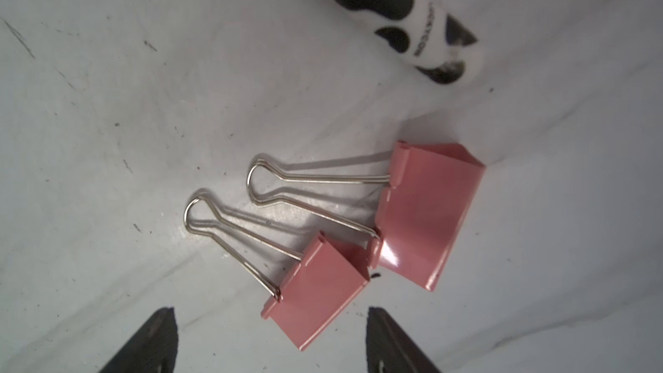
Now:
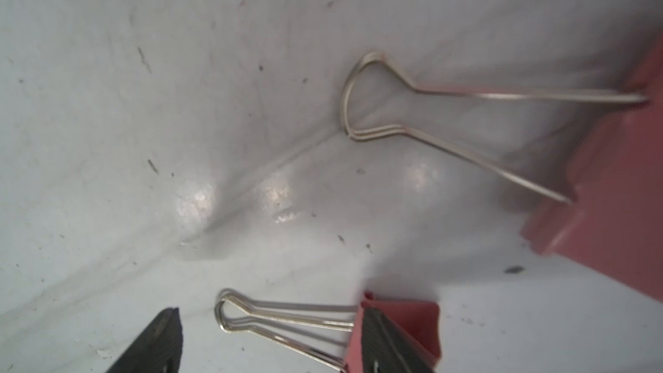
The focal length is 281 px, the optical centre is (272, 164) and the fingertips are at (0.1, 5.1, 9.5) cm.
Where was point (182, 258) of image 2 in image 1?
[162, 288]
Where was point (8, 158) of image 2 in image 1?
[35, 229]
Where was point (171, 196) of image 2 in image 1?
[151, 246]
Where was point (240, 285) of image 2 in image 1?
[204, 304]
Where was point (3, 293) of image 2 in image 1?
[25, 329]
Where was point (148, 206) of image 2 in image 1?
[135, 254]
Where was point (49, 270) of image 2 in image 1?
[63, 307]
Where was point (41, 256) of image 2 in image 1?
[57, 296]
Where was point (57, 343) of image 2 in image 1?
[68, 368]
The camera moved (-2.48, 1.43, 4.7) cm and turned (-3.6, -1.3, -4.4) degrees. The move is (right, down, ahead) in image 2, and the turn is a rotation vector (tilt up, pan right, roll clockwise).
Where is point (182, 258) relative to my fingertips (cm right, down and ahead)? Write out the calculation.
In image 1: (162, 288)
Lens distortion: small
Corrected for the turn = (162, 288) rotated by (3.6, 1.3, 4.4) degrees = (164, 258)
Shift in x = 164 - 182 = -18 px
Pixels from centre = 164 - 272 = -108 px
Depth = (focal length × move right - pixels from centre × move ahead) / shift = (281 × (-2.48) - (-108) × 4.7) / (-18) = (-696.88 - (-507.6)) / (-18) = -189.28 / (-18) = 10.5 cm
Right of the camera ≈ -3.3 cm
Down from the camera ≈ 3.3 cm
From the fingertips = (right, down, depth) - fingertips = (-3.3, 3.3, 10.5) - (0.1, 5.1, 9.5) = (-3.4, -1.8, 1.0) cm
If I closed now, would that point be between the fingertips? no
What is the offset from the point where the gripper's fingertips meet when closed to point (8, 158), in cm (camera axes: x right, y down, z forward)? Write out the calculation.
In image 1: (35, 229)
Lens distortion: small
Corrected for the turn = (35, 229) rotated by (3.6, 1.3, 4.4) degrees = (45, 192)
Shift in x = 45 - 8 = 37 px
Pixels from centre = 45 - 272 = -227 px
Depth = (focal length × move right - pixels from centre × move ahead) / shift = (281 × (-2.48) - (-227) × 4.7) / 37 = (-696.88 - (-1066.9)) / 37 = 370.02 / 37 = 10.0 cm
Right of the camera = (x - centre x) × depth / focal length = (8 - 272) × 10.0 / 281 = -9.4 cm
Down from the camera = (y - centre y) × depth / focal length = (158 - 164) × 10.0 / 281 = -0.2 cm
From the fingertips = (right, down, depth) - fingertips = (-9.4, -0.2, 10.0) - (0.1, 5.1, 9.5) = (-9.5, -5.3, 0.5) cm
If I closed now, would that point be between the fingertips? no
